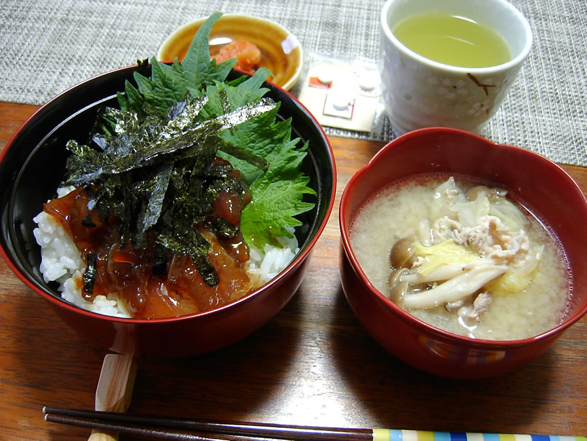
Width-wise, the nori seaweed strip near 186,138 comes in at 0.7 cm.
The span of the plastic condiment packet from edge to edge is 4.4 cm.
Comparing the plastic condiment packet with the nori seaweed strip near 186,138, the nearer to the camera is the nori seaweed strip.
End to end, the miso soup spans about 9.7 cm.
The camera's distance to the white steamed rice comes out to 30.7 cm.
